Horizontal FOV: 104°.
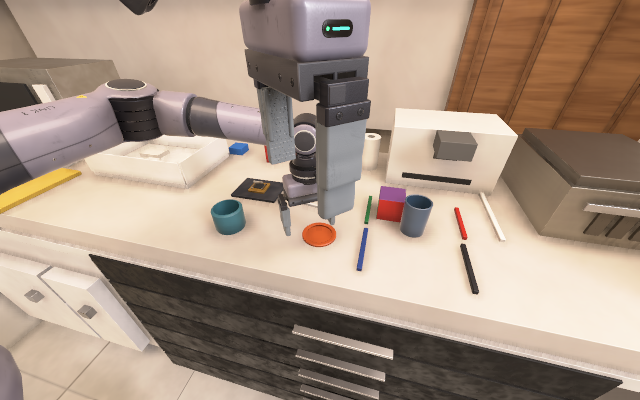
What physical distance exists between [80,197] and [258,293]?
69.8 cm

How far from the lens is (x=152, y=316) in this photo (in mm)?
869

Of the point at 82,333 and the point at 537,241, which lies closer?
the point at 537,241

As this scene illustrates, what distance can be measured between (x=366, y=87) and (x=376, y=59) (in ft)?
3.984

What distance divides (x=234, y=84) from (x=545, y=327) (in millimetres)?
1581

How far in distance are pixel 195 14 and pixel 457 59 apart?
50.22 inches

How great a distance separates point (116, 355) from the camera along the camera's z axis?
121.9 centimetres

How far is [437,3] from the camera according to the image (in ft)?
3.332

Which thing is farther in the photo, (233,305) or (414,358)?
(233,305)

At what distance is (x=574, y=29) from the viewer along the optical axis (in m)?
0.921

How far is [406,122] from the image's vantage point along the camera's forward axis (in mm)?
786

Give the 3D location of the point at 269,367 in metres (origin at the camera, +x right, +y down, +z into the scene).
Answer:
(-0.172, 0.572, 0.862)

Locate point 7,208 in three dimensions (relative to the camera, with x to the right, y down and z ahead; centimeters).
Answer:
(-94.3, 2.6, 76.2)

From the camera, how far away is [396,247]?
627 mm

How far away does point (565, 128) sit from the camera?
109.8 centimetres

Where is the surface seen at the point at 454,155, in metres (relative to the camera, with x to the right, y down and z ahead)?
(0.359, -0.119, 0.674)

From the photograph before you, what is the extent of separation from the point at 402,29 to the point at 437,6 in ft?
0.476

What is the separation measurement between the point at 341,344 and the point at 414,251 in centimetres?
27.4

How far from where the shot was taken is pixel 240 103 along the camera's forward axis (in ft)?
4.845

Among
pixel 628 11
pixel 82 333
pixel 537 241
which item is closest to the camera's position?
pixel 537 241

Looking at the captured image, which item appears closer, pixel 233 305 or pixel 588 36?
pixel 233 305

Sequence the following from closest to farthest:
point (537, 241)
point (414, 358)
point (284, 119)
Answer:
1. point (284, 119)
2. point (414, 358)
3. point (537, 241)

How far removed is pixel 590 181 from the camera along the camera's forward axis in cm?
56.3
